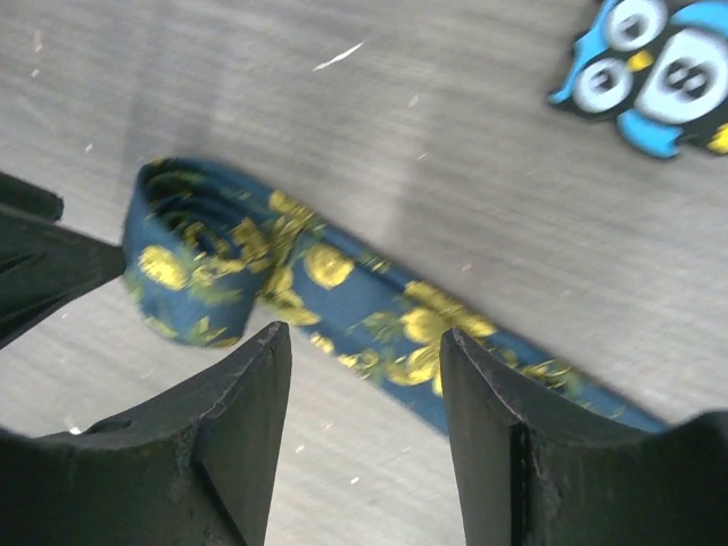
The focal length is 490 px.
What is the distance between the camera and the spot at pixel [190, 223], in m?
0.239

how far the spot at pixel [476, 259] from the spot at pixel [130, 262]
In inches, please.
6.0

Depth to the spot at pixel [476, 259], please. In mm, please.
223

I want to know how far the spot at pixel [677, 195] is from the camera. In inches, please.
7.6

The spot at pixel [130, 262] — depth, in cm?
21.2

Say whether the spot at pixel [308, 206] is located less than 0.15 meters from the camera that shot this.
No.

